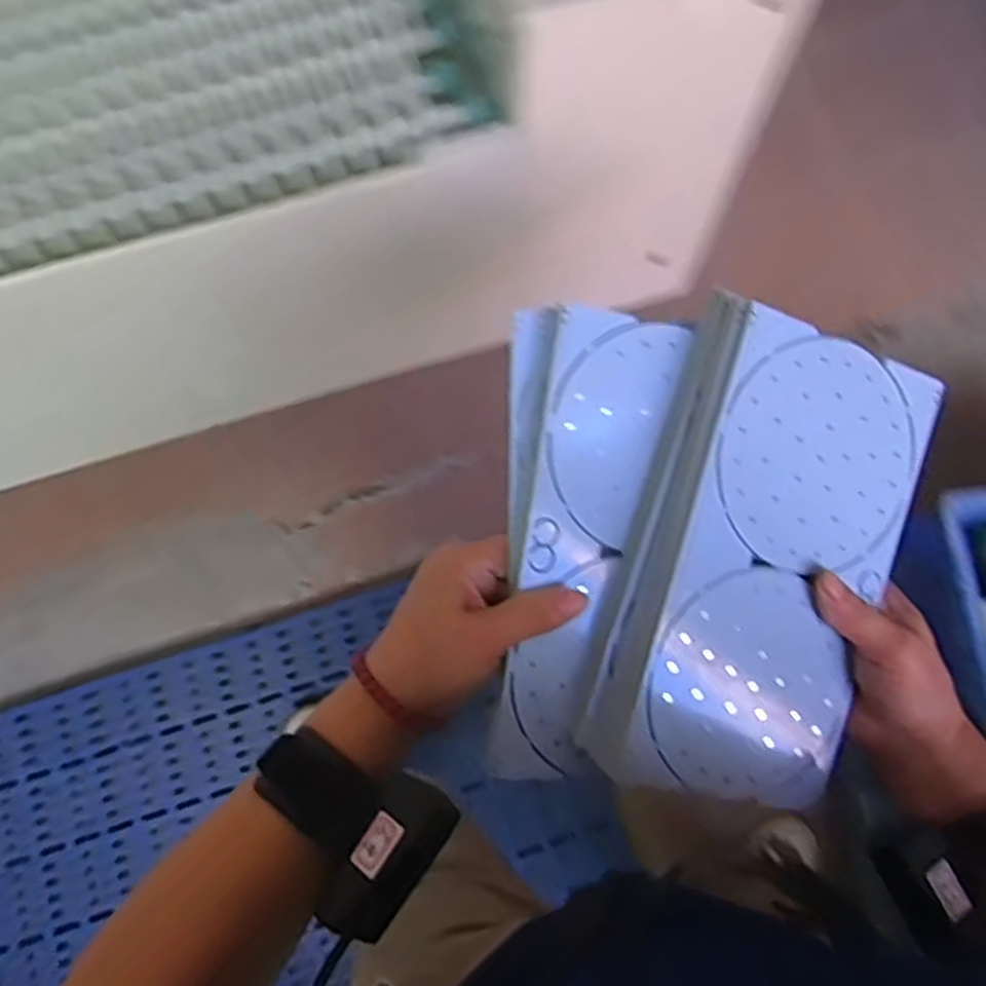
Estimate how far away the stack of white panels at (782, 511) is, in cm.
42.6
